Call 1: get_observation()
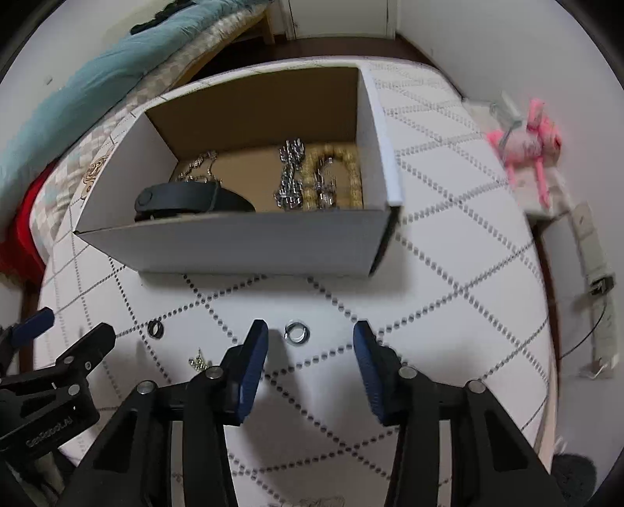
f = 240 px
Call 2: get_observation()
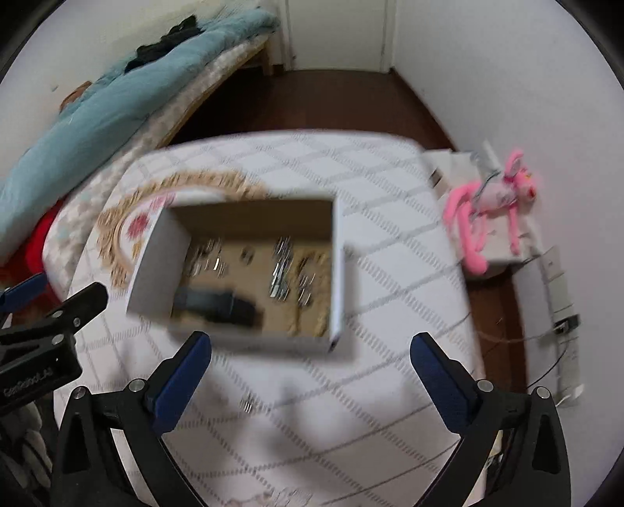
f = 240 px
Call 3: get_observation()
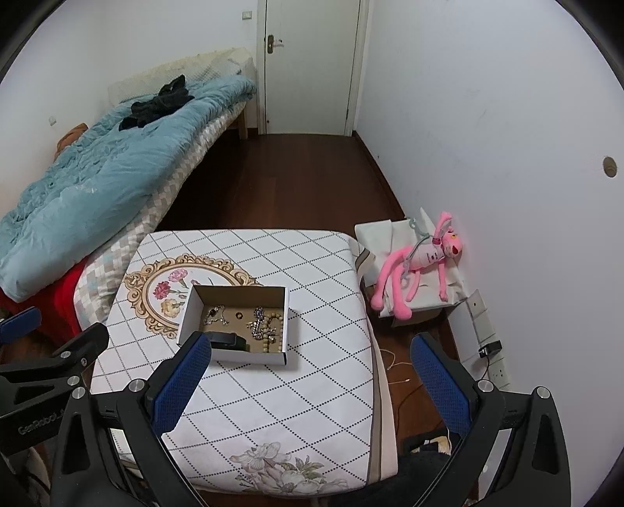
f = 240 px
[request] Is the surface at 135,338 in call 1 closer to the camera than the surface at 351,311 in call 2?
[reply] Yes.
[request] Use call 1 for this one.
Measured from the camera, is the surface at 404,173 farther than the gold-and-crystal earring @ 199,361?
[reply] Yes.
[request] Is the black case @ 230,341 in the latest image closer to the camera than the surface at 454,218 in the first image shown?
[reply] No.
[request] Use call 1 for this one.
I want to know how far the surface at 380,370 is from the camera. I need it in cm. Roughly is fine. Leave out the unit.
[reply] 8
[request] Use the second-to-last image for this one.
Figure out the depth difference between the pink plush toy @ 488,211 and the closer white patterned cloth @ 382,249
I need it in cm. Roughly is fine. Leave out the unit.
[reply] 31
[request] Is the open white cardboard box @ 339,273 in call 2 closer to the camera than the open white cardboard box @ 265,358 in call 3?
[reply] Yes.
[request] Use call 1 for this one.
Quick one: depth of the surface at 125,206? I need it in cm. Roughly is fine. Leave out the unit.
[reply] 13
